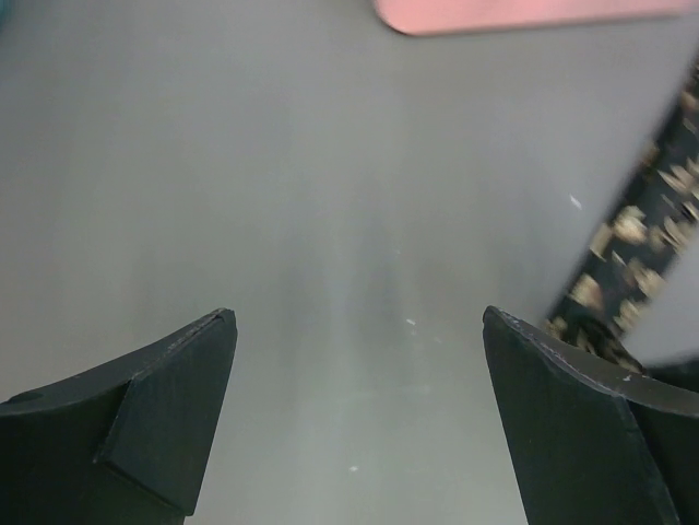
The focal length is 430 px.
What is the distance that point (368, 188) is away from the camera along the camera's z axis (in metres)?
0.28

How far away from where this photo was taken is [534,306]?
291 mm

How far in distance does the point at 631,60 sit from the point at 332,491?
0.40 m

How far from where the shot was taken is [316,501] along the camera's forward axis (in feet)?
0.80

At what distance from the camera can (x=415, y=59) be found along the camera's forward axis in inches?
11.78

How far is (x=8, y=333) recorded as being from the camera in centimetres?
22.1

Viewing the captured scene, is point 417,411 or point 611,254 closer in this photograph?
point 417,411

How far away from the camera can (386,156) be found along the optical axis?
0.929 feet

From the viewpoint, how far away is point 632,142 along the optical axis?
33.2 centimetres

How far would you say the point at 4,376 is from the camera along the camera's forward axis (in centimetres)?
21.8

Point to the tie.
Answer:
(644,252)

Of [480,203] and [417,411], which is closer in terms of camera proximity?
[417,411]

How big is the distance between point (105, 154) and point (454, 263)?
223mm

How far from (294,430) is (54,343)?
0.452 ft

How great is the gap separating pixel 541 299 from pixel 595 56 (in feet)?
0.67

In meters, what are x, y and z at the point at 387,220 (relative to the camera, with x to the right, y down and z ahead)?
(0.021, -0.028, 0.277)

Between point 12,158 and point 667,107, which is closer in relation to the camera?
point 12,158

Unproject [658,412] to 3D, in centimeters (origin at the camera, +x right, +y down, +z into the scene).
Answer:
(4.5, 2.2, 6.2)
